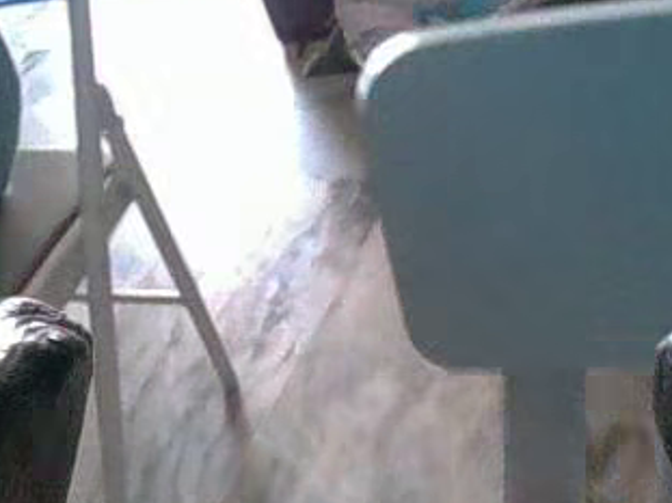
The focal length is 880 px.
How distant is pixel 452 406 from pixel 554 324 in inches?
23.14

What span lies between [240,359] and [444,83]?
0.774m

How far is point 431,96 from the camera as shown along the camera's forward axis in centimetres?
40.6

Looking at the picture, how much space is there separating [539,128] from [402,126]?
62mm

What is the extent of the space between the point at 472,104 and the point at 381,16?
105.3cm

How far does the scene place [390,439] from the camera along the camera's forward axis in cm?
99.9

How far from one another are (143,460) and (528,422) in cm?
64.4

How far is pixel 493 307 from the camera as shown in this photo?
1.473 ft

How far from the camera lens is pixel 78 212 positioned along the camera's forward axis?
0.764 metres

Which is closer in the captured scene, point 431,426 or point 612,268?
point 612,268

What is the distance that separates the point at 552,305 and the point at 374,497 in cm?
55.3

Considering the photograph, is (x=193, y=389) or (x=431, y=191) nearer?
(x=431, y=191)

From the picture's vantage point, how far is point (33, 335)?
0.292 ft

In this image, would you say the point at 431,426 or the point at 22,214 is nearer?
the point at 22,214

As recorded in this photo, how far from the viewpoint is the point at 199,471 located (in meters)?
0.995

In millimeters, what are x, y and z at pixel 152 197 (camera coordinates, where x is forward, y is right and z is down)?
(861, -179, -52)

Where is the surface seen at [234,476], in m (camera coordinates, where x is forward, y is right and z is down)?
(0.984, -0.115, 0.255)

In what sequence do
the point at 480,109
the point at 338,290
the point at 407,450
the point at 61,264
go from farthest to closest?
the point at 338,290 → the point at 407,450 → the point at 61,264 → the point at 480,109

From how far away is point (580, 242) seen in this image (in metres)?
0.431

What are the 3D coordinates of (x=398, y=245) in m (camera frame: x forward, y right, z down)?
(0.436, 0.030, -0.003)

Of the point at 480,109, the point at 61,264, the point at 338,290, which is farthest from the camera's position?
the point at 338,290

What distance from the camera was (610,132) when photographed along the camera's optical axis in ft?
1.334

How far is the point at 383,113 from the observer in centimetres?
41.1
